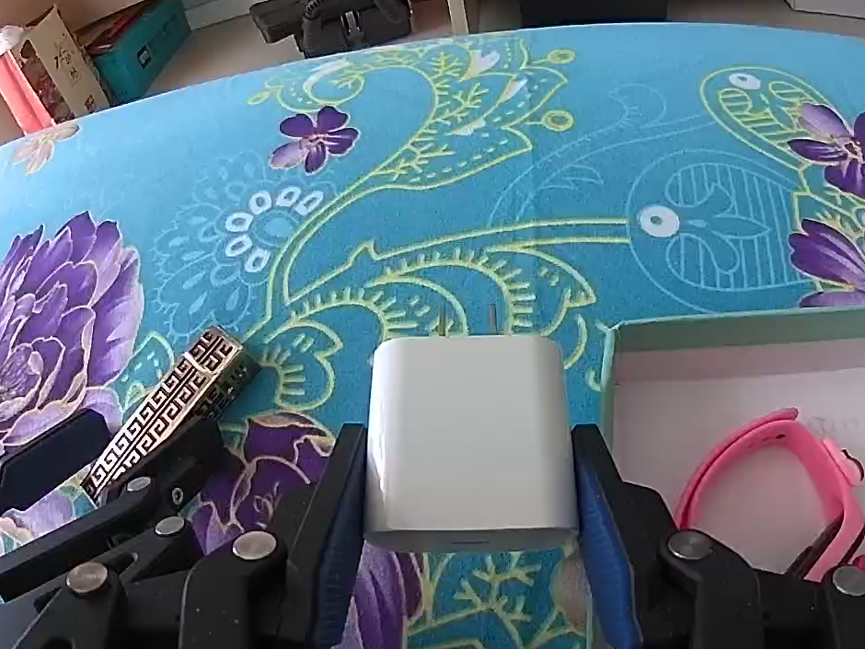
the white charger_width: 39 millimeters.
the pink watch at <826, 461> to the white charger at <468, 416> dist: 100 millimeters.
